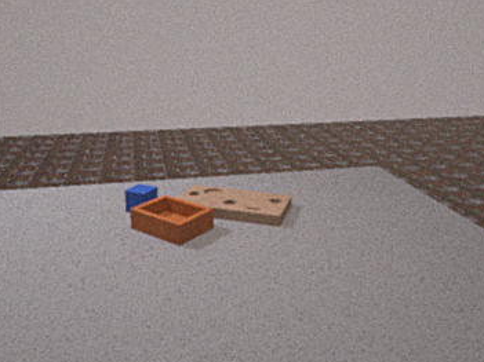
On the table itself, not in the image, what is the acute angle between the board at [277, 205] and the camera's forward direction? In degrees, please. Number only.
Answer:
73
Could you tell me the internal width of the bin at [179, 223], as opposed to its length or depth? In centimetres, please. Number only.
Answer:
6.1
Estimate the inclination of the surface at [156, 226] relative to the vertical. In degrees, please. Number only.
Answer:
1
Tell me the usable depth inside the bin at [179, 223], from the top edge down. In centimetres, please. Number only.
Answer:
2.5
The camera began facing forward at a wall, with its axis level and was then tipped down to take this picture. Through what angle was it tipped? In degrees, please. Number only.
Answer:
19
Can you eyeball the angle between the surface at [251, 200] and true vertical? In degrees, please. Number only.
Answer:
90
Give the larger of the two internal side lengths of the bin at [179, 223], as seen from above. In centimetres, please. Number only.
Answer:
8.7
